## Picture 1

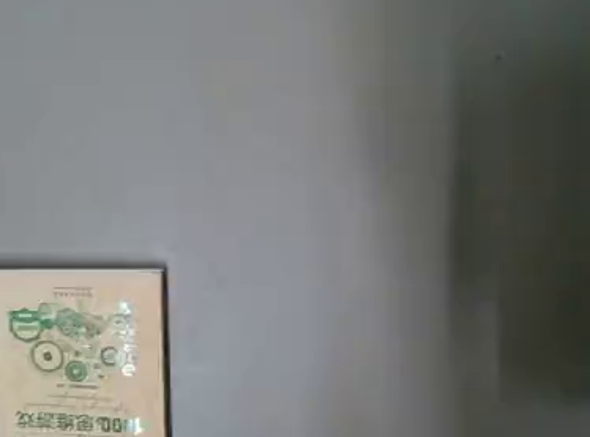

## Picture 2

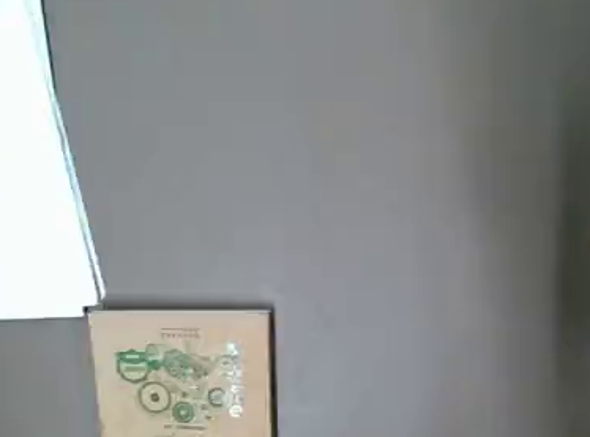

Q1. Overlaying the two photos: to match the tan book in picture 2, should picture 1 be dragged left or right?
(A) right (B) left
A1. (A) right

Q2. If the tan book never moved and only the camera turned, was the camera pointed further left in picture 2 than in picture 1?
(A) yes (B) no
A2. (A) yes

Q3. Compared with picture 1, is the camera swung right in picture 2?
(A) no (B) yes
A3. (A) no

